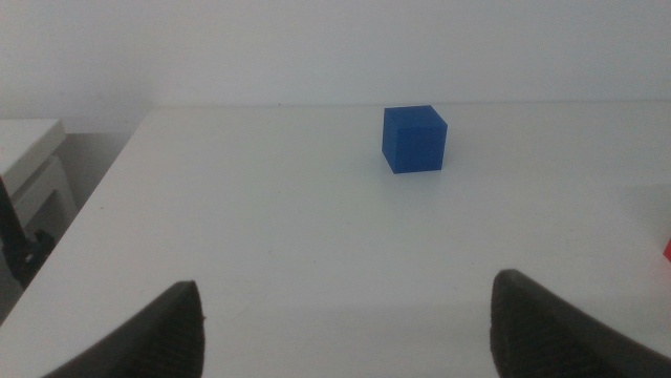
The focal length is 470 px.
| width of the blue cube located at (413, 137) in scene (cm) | 6.4 |
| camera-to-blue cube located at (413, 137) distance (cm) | 46.0 |
